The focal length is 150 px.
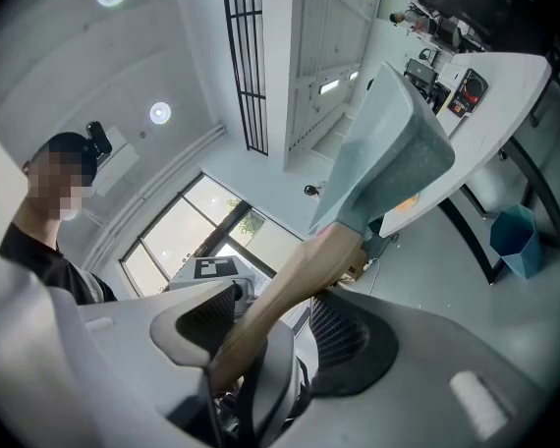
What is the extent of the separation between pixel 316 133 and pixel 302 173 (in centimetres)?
172.1

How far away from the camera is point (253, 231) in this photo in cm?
330.9

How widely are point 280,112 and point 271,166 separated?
4.918 ft

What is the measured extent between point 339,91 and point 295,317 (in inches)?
266.08

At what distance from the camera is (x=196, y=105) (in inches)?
105.77

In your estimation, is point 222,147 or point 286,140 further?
point 222,147

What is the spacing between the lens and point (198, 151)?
348.6 centimetres

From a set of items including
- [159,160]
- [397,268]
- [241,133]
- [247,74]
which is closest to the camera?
[397,268]

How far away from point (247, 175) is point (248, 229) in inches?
53.52

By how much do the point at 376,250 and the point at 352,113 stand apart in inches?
219.65

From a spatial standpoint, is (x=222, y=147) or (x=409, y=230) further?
(x=222, y=147)

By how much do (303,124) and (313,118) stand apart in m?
0.651

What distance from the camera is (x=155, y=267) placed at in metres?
2.825

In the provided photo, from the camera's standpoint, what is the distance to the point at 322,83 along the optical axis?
2710 millimetres

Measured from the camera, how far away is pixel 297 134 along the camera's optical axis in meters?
3.417

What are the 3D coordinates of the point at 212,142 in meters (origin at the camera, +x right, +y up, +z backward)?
(-1.963, 2.357, -3.710)

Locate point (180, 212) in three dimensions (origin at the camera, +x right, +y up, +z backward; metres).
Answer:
(-2.536, 0.255, -3.314)

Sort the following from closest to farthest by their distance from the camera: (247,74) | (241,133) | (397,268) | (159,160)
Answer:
(397,268)
(247,74)
(159,160)
(241,133)

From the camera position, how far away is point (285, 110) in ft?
6.908

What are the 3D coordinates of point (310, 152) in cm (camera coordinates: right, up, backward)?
(87.2, 195.3, -378.4)

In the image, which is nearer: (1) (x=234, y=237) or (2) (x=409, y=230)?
(2) (x=409, y=230)

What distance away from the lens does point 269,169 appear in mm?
3572

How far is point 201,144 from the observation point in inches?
135.06
